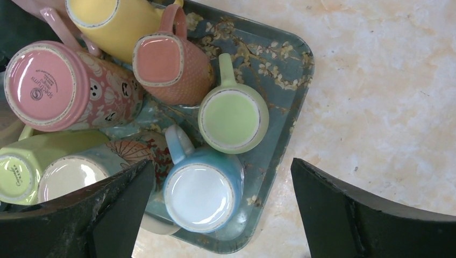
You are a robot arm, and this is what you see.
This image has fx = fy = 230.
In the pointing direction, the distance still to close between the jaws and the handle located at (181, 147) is 6.9 cm.
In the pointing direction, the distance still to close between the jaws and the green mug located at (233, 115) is 6.9 cm.
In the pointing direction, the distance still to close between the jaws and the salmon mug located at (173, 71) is 10.0 cm.
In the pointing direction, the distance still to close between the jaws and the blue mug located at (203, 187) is 2.7 cm.
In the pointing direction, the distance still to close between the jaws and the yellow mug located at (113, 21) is 14.3 cm.
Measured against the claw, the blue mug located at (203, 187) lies left.
